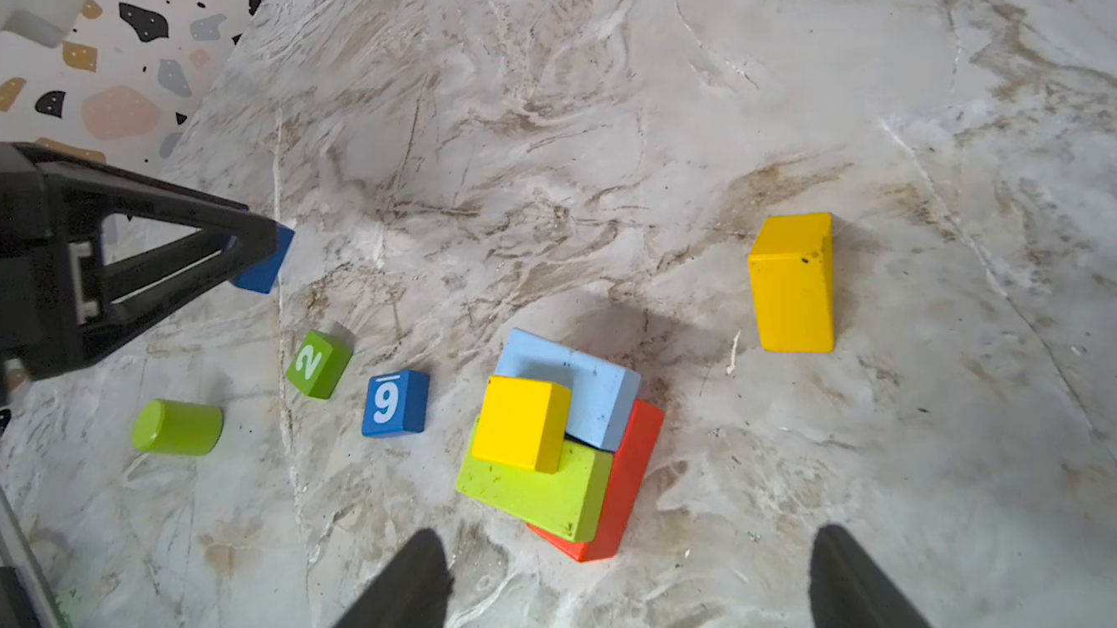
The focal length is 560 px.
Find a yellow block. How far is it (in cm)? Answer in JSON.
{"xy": [792, 281], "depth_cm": 21.9}
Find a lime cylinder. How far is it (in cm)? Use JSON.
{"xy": [177, 426], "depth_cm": 35.2}
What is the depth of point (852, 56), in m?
0.270
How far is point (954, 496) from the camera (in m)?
0.191
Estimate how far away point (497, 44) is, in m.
0.395
